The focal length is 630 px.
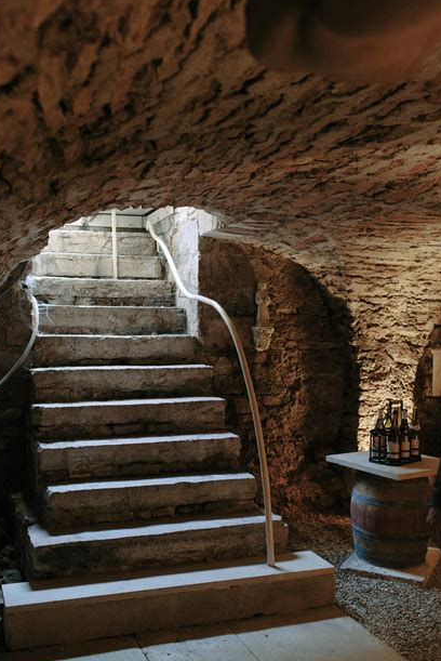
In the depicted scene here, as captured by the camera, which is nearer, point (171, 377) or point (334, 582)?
point (334, 582)

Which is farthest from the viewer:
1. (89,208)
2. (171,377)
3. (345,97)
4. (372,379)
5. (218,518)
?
(372,379)

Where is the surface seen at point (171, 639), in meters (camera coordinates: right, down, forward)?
(-0.22, 1.37, 2.78)

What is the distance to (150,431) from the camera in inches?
152

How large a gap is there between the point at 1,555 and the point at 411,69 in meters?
3.16

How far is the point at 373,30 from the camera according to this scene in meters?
1.59

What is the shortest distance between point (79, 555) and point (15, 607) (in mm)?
421

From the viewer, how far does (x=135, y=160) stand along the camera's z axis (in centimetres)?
234

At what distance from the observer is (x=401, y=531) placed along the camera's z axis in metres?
3.78

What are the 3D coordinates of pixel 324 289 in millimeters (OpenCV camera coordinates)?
(800, -314, 4900)

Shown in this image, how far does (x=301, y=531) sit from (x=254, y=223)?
2.17 meters

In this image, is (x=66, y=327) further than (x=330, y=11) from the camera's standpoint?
Yes

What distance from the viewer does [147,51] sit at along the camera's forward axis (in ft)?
5.18

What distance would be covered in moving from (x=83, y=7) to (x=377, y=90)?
3.28 ft

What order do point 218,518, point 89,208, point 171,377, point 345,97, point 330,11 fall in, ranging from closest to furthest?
point 330,11 → point 345,97 → point 89,208 → point 218,518 → point 171,377

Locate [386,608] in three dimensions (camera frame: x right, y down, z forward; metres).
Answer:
(0.87, 1.45, 3.31)

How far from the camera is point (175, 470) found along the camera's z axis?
3.68 m

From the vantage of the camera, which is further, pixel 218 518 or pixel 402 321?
pixel 402 321

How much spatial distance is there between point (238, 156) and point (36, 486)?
7.18 ft

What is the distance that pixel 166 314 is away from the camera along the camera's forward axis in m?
4.71

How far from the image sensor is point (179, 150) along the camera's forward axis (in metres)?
2.36

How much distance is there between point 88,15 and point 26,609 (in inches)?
90.7

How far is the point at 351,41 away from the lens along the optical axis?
161cm
